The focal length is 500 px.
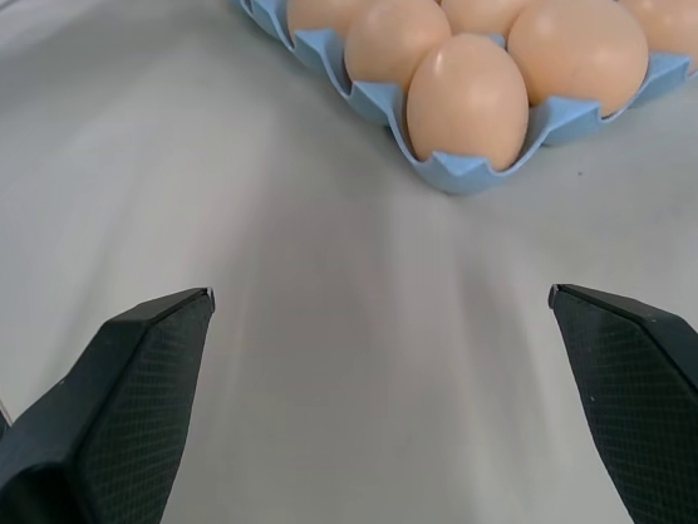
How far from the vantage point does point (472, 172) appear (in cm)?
15.2

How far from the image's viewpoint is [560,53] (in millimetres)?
163

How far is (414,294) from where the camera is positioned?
158 mm

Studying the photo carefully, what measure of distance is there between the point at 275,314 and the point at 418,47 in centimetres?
10.4

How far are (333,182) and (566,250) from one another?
9.0 cm

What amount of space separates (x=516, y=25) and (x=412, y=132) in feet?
0.188

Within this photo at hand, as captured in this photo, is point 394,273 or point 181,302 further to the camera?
point 394,273

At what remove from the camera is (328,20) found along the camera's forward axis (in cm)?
20.0

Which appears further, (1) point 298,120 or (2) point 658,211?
(1) point 298,120

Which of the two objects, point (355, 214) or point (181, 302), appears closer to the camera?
point (181, 302)

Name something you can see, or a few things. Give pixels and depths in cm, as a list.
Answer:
- egg carton (460, 175): 15.0 cm

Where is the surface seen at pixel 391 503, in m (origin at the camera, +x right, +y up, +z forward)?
(0.010, -0.059, 0.120)

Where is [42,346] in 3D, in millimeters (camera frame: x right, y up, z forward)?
(-101, -28, 164)

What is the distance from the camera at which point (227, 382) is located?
14.6 centimetres

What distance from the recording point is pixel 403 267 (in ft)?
0.545

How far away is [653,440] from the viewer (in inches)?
2.65

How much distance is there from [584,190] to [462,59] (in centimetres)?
6.8

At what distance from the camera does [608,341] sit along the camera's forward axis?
0.261 ft
